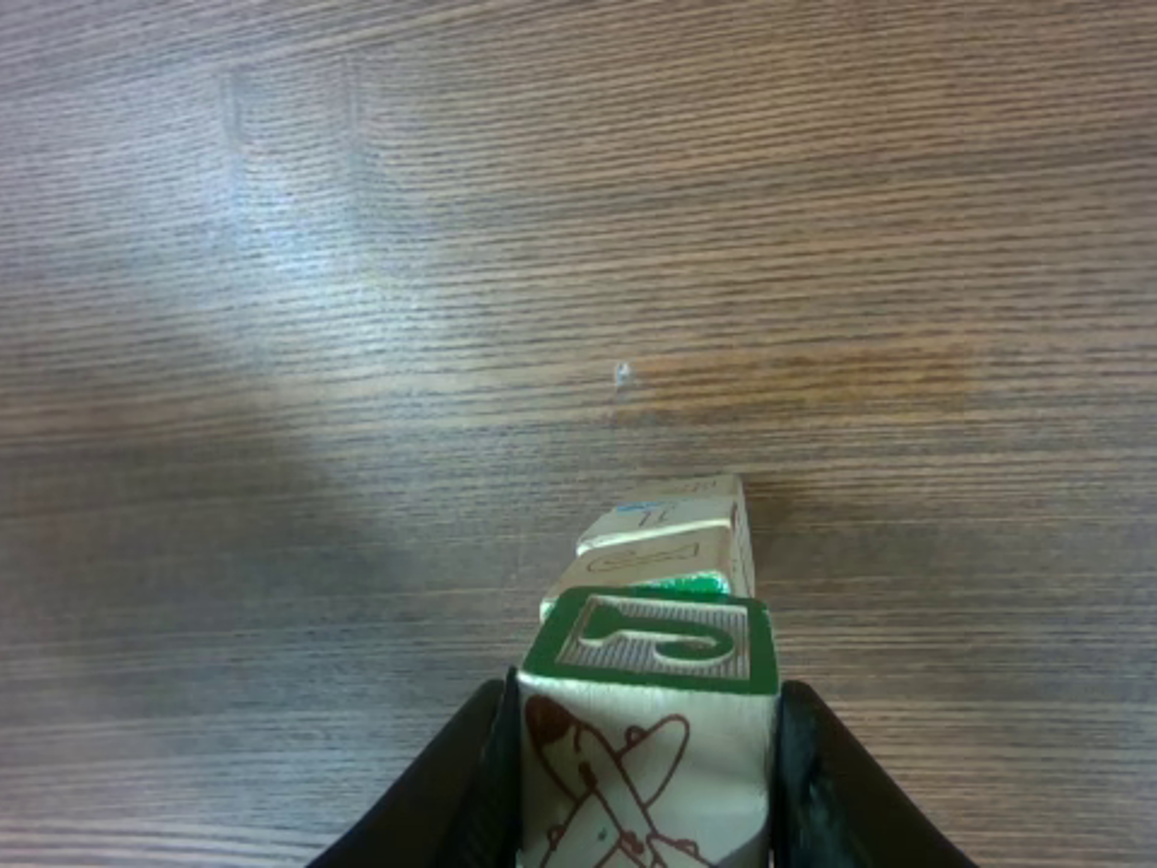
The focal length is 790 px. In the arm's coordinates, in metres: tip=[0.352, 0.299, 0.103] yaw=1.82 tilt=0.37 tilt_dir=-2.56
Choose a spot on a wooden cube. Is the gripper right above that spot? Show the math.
Wooden cube: at (647, 678)
Going straight down, the gripper lands at: (646, 719)
Gap right in the picture ~ 0.001 m
Gap up in the picture ~ 0.008 m
Picture right, in the arm's axes = (cos(yaw), sin(yaw)) = (cos(1.82), sin(1.82)) = (-0.247, 0.969)
Picture up, in the arm's axes = (-sin(yaw), cos(yaw)) = (-0.969, -0.247)
Move = gap right * picture right + gap up * picture up = 0.001 * (-0.247, 0.969) + 0.008 * (-0.969, -0.247) = (-0.008, -0.001) m
Target = tip + move = (0.352, 0.299) + (-0.008, -0.001) = (0.344, 0.298) m
Length of the move = sqrt((-0.008)**2 + (-0.001)**2) = 0.008 m
Lined up (within 0.02 m)? 0.008 < 0.02, so yes
